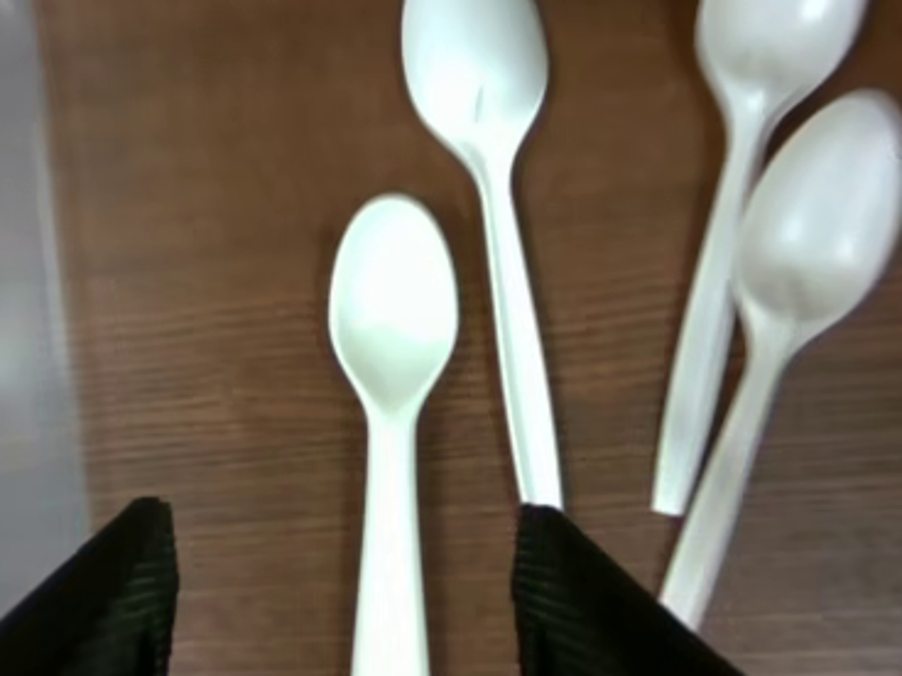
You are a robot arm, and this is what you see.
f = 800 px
For a grab at the centre of this view, which way would the grab be too far relative to the white spoon located at x=783, y=3, right or left? Answer: Left.
Imagine wiping the image blank with a sideways stroke beginning at the left border. Does the white spoon located at x=783, y=3 vanish ahead of the centre point? Answer: No.
